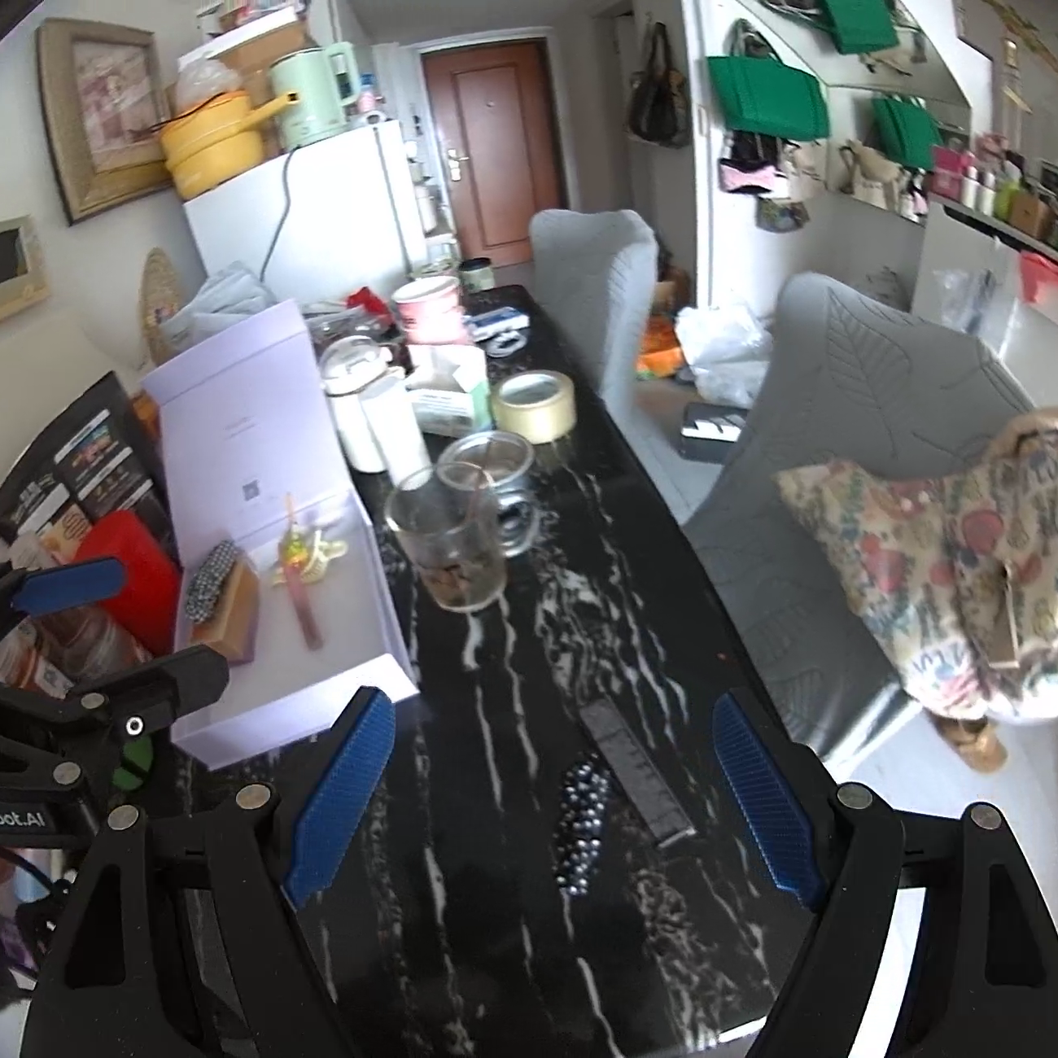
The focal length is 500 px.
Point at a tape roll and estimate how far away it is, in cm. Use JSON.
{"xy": [537, 405], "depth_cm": 56.5}
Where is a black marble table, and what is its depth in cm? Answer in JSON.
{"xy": [500, 855], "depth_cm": 30.1}
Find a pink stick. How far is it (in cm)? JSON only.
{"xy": [303, 599], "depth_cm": 44.8}
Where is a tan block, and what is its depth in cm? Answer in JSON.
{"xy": [233, 622], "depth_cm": 40.6}
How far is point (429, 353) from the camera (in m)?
0.589
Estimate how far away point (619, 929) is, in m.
0.257
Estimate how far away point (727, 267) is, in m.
1.747
